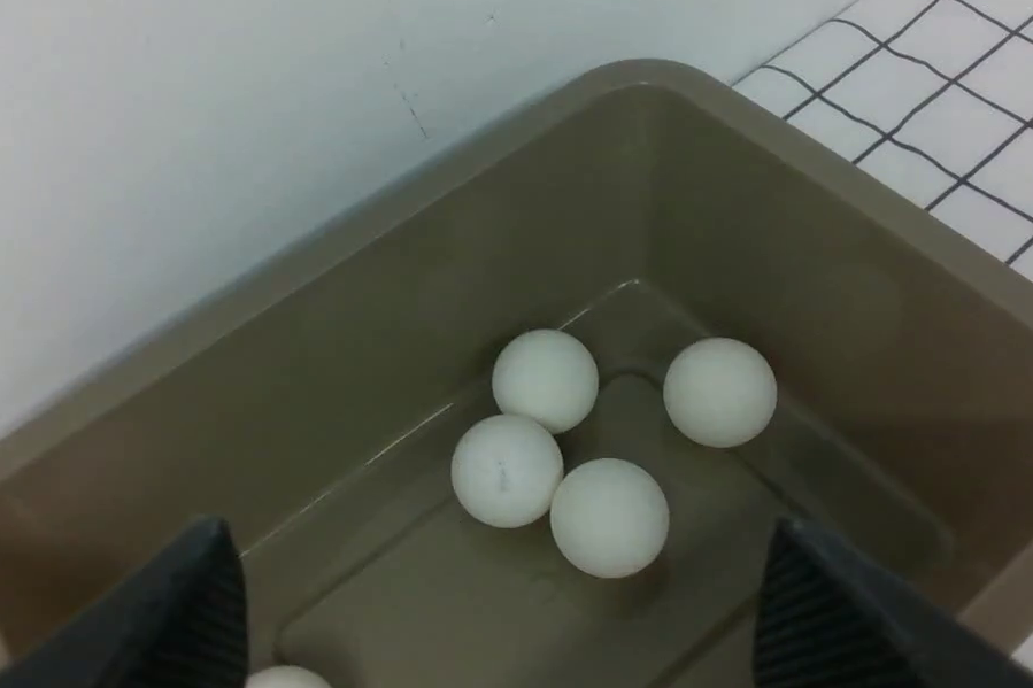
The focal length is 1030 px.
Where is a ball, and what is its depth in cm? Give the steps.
Pixel: (608, 508)
Edge pixels: (610, 458), (610, 578)
Span in pixels = 578 - 458 = 120 px
True span ≈ 4.0 cm
Distance from the camera = focal length * true span / span in pixels = 1030 * 4.0 / 120 = 34.3 cm
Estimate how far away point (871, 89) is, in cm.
54.6
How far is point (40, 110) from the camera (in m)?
0.293
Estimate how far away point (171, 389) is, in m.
0.332
